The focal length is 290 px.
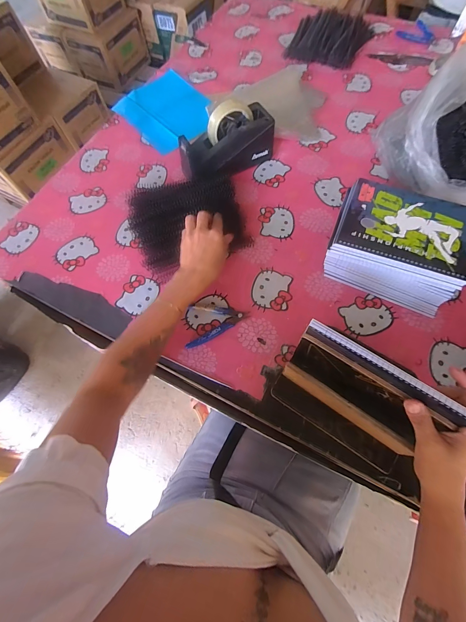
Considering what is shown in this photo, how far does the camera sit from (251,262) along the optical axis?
0.561 meters

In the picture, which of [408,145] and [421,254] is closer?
[421,254]

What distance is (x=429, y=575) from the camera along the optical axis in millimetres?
324

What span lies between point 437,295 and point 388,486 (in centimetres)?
30.0

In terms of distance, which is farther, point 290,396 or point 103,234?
point 103,234

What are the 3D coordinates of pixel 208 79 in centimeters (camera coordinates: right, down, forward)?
(-7.2, -67.3, 83.3)

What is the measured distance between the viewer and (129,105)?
31.52 inches

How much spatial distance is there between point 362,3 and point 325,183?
6.573 feet

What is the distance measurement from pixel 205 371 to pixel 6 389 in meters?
1.436

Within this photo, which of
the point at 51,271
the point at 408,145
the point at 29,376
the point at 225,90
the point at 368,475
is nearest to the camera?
the point at 368,475

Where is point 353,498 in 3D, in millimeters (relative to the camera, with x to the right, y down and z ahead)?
(241, 374, 572)

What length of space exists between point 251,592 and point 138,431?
3.931ft

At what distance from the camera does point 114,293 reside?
0.549 metres

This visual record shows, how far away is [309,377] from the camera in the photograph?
1.303 feet

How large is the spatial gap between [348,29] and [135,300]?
0.981m

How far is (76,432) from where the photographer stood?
0.335 meters

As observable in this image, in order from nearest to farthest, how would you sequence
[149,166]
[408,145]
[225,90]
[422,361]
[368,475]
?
[368,475] → [422,361] → [408,145] → [149,166] → [225,90]

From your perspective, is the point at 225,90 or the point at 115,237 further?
the point at 225,90

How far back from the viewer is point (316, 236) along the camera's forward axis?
577mm

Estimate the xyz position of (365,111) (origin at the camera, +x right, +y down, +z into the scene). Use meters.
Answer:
(0.337, -0.505, 0.725)

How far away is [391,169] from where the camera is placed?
1.944ft

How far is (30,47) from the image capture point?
1718mm

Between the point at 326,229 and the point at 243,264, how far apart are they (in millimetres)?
187
